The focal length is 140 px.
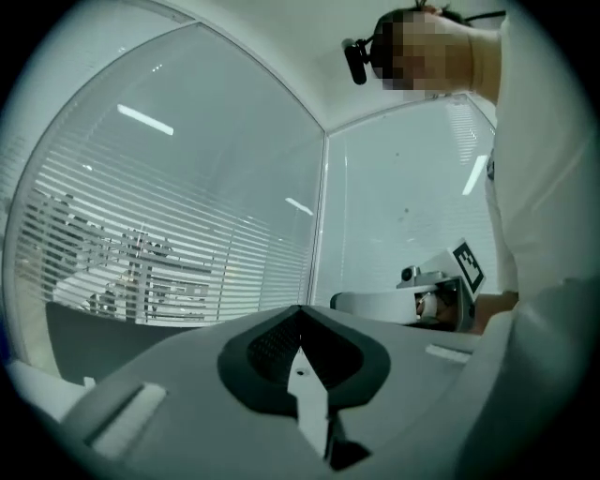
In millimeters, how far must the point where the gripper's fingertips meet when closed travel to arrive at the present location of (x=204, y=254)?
424

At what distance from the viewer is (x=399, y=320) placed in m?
0.085

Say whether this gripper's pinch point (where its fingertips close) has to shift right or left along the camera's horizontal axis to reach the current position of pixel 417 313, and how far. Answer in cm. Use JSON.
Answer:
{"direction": "right", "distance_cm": 8.4}

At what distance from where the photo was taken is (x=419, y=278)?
5.57 inches

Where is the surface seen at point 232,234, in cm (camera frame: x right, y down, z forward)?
(-23.9, -1.1, 47.7)

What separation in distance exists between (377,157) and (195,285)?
3.537 feet

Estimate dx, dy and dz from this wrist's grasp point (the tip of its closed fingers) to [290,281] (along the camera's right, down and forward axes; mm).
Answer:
(-58, 167, 580)

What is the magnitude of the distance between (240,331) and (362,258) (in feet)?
2.276

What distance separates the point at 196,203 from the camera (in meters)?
0.379

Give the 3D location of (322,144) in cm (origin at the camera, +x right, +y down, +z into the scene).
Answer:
(17.2, -73.1, 98.4)

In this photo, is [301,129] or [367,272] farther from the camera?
[301,129]

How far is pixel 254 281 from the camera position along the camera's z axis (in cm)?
53.7

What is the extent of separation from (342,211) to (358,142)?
0.537 metres

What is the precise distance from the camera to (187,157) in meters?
0.344

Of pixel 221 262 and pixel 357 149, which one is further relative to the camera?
pixel 357 149

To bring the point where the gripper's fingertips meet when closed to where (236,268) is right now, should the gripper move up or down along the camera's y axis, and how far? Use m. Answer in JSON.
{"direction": "down", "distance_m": 0.058}

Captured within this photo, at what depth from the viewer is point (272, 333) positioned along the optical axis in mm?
76

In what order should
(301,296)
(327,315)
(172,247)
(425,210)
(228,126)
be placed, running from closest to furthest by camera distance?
(327,315)
(172,247)
(228,126)
(425,210)
(301,296)

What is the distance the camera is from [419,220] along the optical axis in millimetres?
532

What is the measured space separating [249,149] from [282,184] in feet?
0.725

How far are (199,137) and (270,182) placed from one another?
0.339 meters

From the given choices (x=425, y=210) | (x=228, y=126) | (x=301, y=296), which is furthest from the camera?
(x=301, y=296)

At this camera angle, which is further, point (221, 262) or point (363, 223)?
point (363, 223)

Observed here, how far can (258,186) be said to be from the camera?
1.841 feet

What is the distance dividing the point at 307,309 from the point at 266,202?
556mm

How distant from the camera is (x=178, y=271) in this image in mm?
333

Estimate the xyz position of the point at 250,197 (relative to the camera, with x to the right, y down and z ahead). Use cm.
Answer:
(-19.6, -16.2, 53.4)
